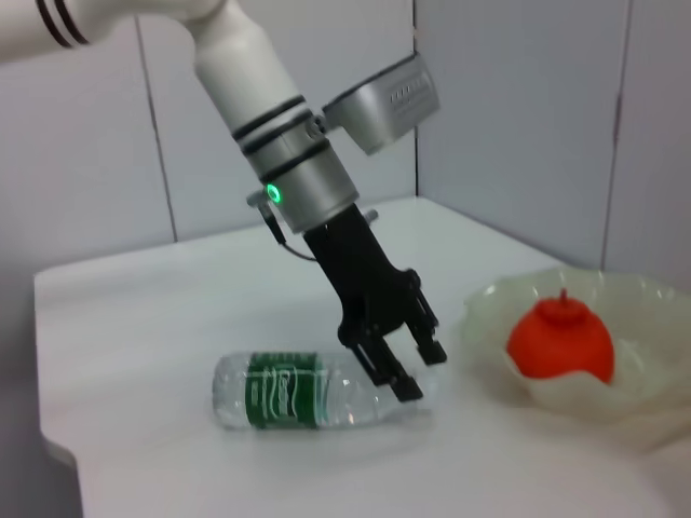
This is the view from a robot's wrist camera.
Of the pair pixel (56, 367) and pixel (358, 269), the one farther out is pixel (56, 367).
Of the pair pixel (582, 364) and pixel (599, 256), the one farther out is pixel (599, 256).
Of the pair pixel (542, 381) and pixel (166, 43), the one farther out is pixel (166, 43).
